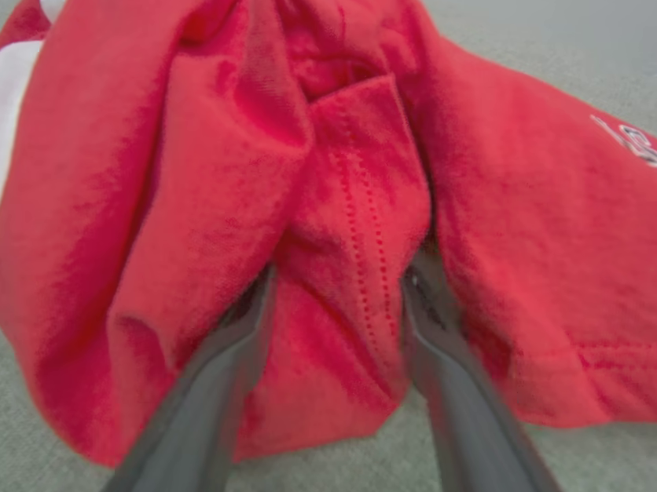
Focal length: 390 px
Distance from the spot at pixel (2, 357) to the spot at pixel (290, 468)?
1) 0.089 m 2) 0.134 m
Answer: 1
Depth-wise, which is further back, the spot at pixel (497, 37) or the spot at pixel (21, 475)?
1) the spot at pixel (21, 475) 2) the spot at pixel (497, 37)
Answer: 2
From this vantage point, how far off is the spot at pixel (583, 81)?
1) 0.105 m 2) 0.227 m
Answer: 2
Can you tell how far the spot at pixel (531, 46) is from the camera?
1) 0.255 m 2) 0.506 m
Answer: 1
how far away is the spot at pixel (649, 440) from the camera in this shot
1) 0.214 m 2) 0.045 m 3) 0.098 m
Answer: 3
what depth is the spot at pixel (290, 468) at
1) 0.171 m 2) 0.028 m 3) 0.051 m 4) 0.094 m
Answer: 4
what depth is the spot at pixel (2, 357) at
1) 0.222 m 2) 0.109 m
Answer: 2
